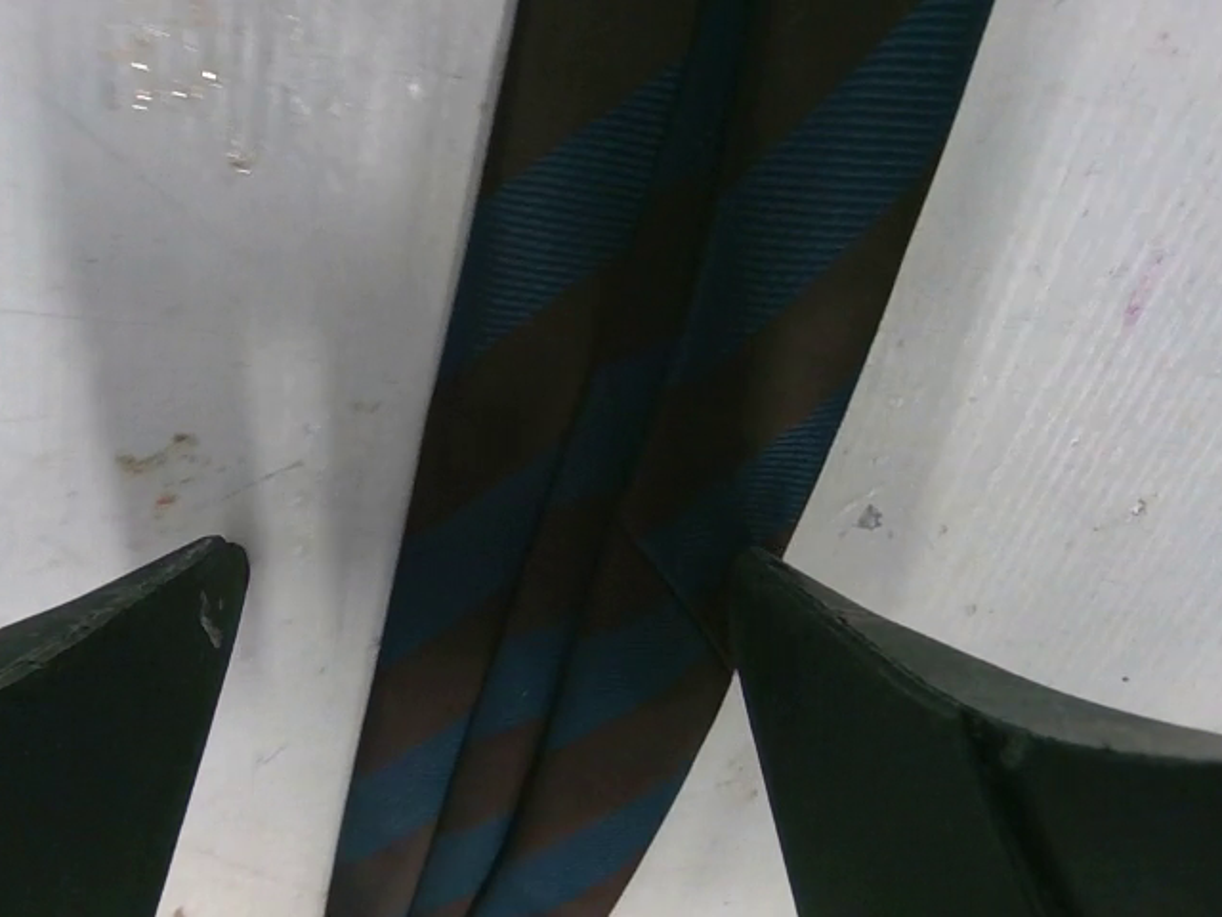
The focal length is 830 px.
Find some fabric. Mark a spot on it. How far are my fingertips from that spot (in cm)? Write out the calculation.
Where the fingertips would meet: pixel (480, 563), depth ~ 14.9 cm
Fabric: pixel (718, 128), depth ~ 12.1 cm
Ahead = object depth - fingertip depth = 12.1 - 14.9 = -2.8 cm
Right of the fingertips ~ 3.6 cm
Down from the fingertips ~ -6.7 cm
Straight-line distance = sqrt(ahead**2 + right**2 + down**2) = sqrt((-2.8)**2 + 3.6**2 + (-6.7)**2) = 8.1 cm
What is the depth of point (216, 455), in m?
0.144
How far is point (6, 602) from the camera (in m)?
0.157
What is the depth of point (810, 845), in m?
0.107
